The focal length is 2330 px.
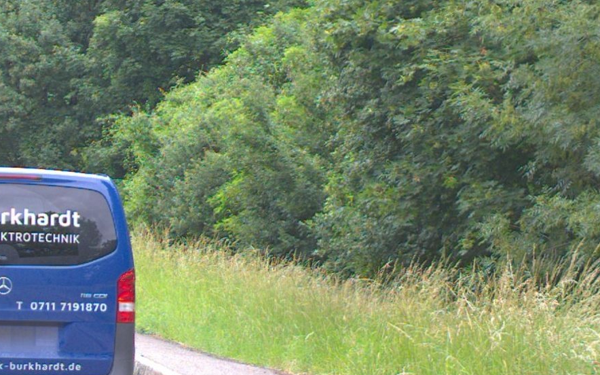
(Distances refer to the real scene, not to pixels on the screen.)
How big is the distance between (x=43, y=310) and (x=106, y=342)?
0.46 metres

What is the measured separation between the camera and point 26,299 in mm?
14747

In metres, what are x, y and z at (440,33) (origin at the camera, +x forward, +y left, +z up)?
(26.41, -1.59, 1.72)

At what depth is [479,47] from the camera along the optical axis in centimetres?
2656

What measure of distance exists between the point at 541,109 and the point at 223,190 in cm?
1564

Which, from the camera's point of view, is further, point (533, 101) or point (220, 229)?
point (220, 229)

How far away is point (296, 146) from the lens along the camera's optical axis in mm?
38246

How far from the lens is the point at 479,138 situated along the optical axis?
26.4 metres

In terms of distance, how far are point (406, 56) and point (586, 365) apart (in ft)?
44.5

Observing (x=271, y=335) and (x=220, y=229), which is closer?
(x=271, y=335)

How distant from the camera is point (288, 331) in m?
28.7

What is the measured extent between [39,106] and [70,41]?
1.92 m

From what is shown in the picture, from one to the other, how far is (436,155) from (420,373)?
996 centimetres

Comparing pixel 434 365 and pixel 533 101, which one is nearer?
pixel 434 365

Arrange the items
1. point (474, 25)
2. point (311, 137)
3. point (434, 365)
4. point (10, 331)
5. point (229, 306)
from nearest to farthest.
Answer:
point (10, 331) < point (434, 365) < point (474, 25) < point (229, 306) < point (311, 137)

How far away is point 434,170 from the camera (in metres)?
28.0

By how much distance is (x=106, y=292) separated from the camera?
14.9 m

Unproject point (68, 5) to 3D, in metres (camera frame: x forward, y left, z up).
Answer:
(62.42, 6.20, 4.86)

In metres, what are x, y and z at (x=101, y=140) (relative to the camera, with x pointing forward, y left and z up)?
(62.93, 5.37, 1.25)

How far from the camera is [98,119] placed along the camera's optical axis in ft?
204

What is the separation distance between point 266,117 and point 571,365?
24.0 meters

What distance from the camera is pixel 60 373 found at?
48.5 ft

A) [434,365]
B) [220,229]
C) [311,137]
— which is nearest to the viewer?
[434,365]
